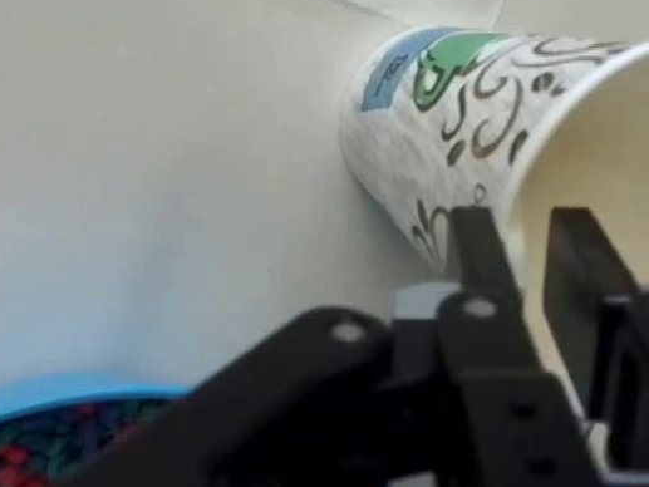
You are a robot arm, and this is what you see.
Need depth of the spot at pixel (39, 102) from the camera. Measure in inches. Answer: 10
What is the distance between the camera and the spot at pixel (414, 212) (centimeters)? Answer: 23
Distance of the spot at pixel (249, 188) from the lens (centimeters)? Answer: 28
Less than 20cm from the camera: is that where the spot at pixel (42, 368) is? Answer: no
